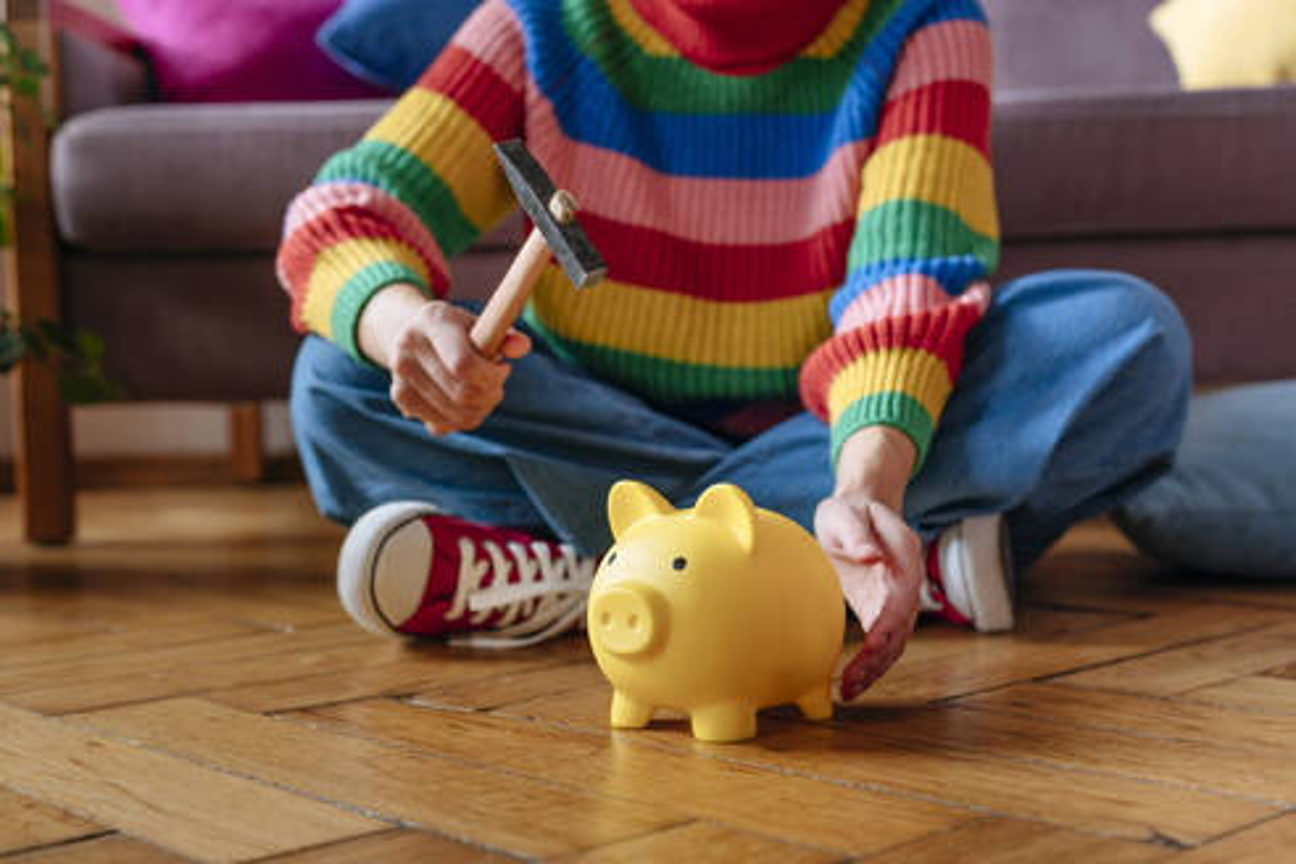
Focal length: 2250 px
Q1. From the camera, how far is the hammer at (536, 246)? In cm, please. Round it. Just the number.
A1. 156

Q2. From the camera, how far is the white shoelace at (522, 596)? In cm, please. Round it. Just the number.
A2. 189

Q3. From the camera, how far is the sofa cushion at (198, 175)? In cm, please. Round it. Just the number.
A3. 253

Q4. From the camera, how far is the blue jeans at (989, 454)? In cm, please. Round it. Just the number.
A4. 192

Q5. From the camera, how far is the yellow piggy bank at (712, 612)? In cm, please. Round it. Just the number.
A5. 152

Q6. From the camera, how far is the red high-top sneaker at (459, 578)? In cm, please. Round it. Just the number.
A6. 188

